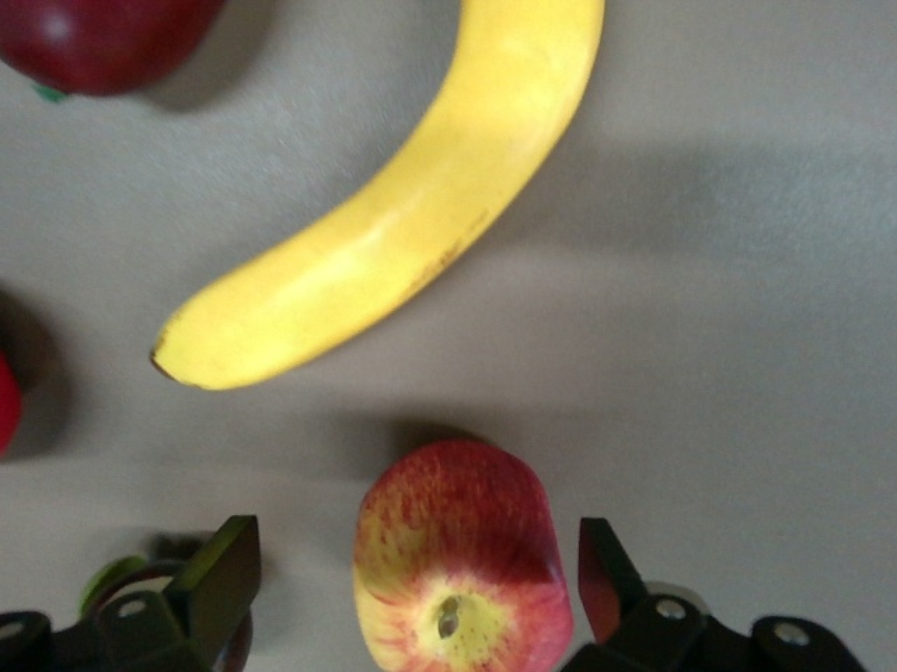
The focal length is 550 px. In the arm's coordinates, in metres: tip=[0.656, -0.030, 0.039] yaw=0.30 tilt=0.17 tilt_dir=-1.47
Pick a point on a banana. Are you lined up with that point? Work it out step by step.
Banana: at (334, 279)
Where the gripper would land: (418, 547)
Error right in the picture ~ -0.021 m
Error up in the picture ~ 0.082 m
Picture right, in the arm's axes = (cos(yaw), sin(yaw)) = (cos(0.30), sin(0.30)) = (0.955, 0.296)
Picture up, in the arm's axes = (-sin(yaw), cos(yaw)) = (-0.296, 0.955)
Move = error right * picture right + error up * picture up = -0.021 * (0.955, 0.296) + 0.082 * (-0.296, 0.955) = (-0.044, 0.072) m
Goal = tip + move = (0.656, -0.030) + (-0.044, 0.072) = (0.612, 0.042) m
Distance to move = sqrt((-0.044)**2 + 0.072**2) = 0.084 m
Lined up (within 0.02 m)? 0.084 >= 0.02, so no
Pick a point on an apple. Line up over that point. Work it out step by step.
Apple: at (456, 563)
Where the gripper would land: (418, 547)
Error right in the picture ~ 0.012 m
Error up in the picture ~ 0.008 m (measured parallel to the ground, though from here the point appears below the landing spot)
Picture right, in the arm's axes = (cos(yaw), sin(yaw)) = (cos(0.30), sin(0.30)) = (0.955, 0.296)
Picture up, in the arm's axes = (-sin(yaw), cos(yaw)) = (-0.296, 0.955)
Move = error right * picture right + error up * picture up = 0.012 * (0.955, 0.296) + 0.008 * (-0.296, 0.955) = (0.009, 0.011) m
Goal = tip + move = (0.656, -0.030) + (0.009, 0.011) = (0.665, -0.019) m
Distance to move = sqrt(0.009**2 + 0.011**2) = 0.014 m
Already lined up (within 0.02 m)? 0.014 < 0.02, so yes
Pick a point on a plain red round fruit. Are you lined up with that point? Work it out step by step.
Plain red round fruit: at (94, 48)
Where the gripper would land: (418, 547)
Error right in the picture ~ -0.075 m
Error up in the picture ~ 0.139 m
Picture right, in the arm's axes = (cos(yaw), sin(yaw)) = (cos(0.30), sin(0.30)) = (0.955, 0.296)
Picture up, in the arm's axes = (-sin(yaw), cos(yaw)) = (-0.296, 0.955)
Move = error right * picture right + error up * picture up = -0.075 * (0.955, 0.296) + 0.139 * (-0.296, 0.955) = (-0.113, 0.111) m
Goal = tip + move = (0.656, -0.030) + (-0.113, 0.111) = (0.543, 0.081) m
Distance to move = sqrt((-0.113)**2 + 0.111**2) = 0.158 m
Lined up (within 0.02 m)? 0.158 >= 0.02, so no
